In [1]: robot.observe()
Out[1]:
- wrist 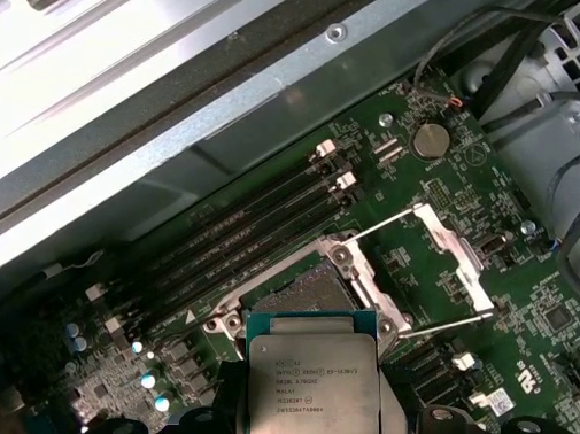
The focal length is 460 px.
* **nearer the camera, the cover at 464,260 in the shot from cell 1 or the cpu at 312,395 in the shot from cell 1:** the cpu
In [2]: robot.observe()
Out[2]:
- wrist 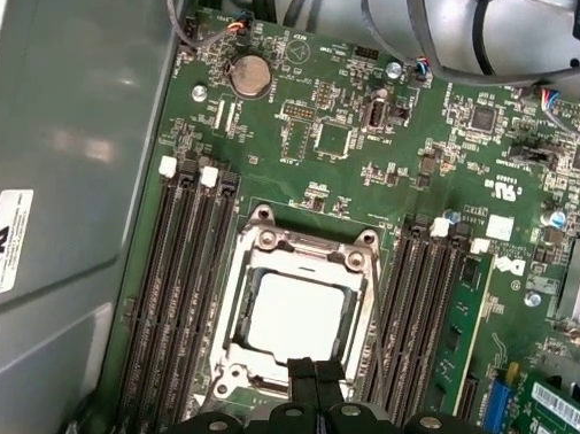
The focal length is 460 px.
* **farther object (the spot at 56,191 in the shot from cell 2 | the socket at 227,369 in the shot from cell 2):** the socket at 227,369 in the shot from cell 2
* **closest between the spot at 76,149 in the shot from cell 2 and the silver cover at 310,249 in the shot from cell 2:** the spot at 76,149 in the shot from cell 2
